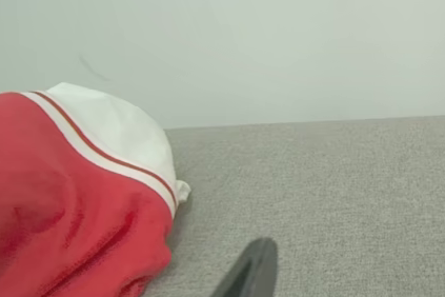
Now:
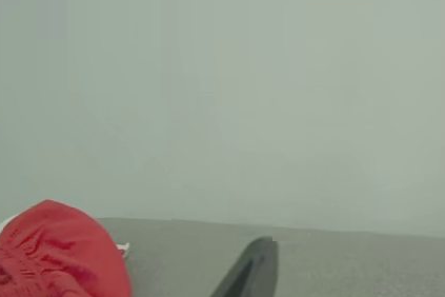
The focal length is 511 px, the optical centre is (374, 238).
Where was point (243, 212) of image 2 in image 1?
[257, 112]
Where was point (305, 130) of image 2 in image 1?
[311, 11]
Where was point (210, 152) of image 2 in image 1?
[213, 50]
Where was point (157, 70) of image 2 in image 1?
out of view
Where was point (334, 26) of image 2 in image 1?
out of view
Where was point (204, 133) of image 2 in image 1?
[203, 29]
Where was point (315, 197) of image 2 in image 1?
[330, 87]
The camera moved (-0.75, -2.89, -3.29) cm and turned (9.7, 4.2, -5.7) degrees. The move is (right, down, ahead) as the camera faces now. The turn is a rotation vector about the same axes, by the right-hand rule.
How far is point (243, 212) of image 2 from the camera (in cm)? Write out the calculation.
In image 1: (257, 112)
Lens distortion: small
Without the rotation = (257, 112) rotated by (-9.7, -4.2, 5.7) degrees = (230, 187)
Parallax in y = 187 - 212 = -25 px
Pixels from centre = 187 - 238 = -51 px
Depth = (focal length × move down - pixels from centre × move ahead) / parallax = (511 × (-2.89) - (-51) × (-3.29)) / (-25) = (-1476.79 - 167.79) / (-25) = -1644.58 / (-25) = 65.8 cm
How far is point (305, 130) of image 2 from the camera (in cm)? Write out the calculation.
In image 1: (311, 11)
Lens distortion: small
Without the rotation = (311, 11) rotated by (-9.7, -4.2, 5.7) degrees = (295, 100)
Parallax in y = 100 - 130 = -30 px
Pixels from centre = 100 - 238 = -138 px
Depth = (focal length × move down - pixels from centre × move ahead) / parallax = (511 × (-2.89) - (-138) × (-3.29)) / (-30) = (-1476.79 - 454.02) / (-30) = -1930.81 / (-30) = 64.4 cm
